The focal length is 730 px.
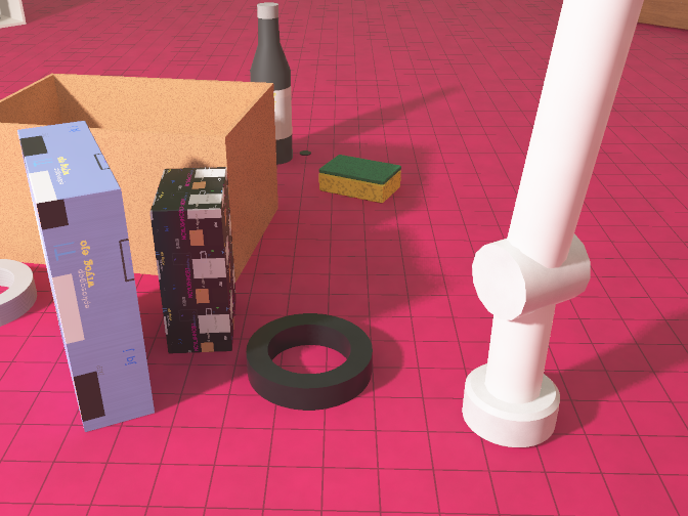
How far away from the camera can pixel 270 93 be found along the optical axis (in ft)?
2.93

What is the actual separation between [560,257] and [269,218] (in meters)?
0.49

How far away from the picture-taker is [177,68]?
162.7cm

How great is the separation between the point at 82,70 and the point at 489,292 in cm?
134.5

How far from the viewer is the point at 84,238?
1.716 ft

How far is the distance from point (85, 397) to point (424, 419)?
0.918 feet

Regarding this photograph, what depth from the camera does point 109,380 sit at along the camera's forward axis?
585 mm

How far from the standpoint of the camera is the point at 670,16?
1.93 m

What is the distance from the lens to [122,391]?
1.955ft

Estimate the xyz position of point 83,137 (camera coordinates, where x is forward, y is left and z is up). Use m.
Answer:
(0.611, 0.221, 0.102)

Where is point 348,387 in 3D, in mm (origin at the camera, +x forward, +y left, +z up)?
(631, -4, -111)

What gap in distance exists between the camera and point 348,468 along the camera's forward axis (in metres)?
0.57

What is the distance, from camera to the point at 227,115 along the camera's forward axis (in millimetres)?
927

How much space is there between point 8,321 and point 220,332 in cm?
23.3

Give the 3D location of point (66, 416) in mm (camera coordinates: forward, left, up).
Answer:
(615, 238, -135)

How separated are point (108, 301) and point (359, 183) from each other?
507 millimetres

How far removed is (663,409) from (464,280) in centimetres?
25.3

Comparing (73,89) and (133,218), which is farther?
(73,89)

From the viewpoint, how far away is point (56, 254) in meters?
0.52
